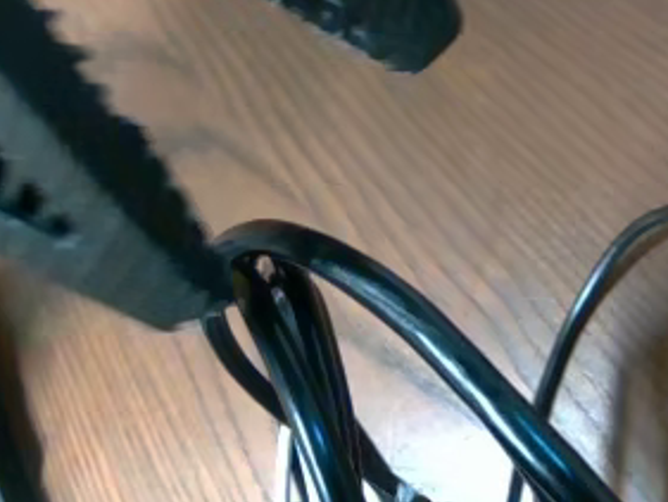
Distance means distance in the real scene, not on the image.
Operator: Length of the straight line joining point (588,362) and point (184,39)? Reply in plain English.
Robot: The 3D distance between point (588,362) and point (184,39) comes to 0.263 m.
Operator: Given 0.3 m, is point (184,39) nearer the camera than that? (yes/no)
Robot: No.
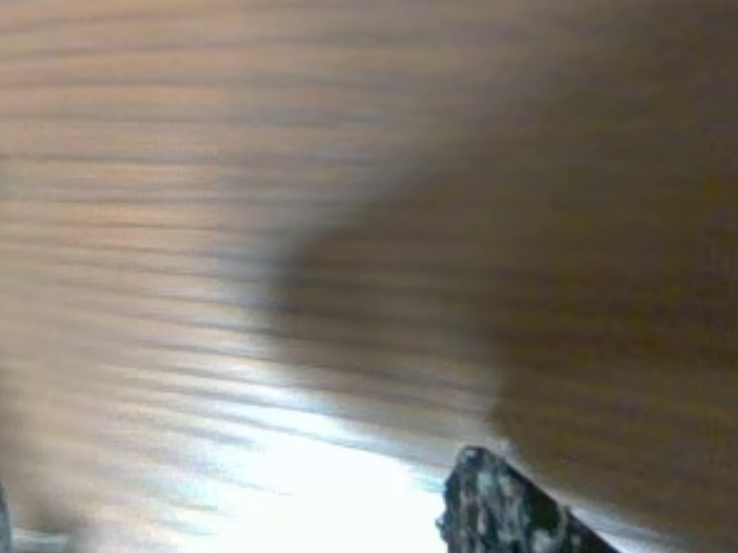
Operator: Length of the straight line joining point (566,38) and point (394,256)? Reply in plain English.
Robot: The 3D distance between point (566,38) and point (394,256) comes to 0.034 m.
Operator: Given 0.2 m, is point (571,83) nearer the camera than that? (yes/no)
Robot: Yes.
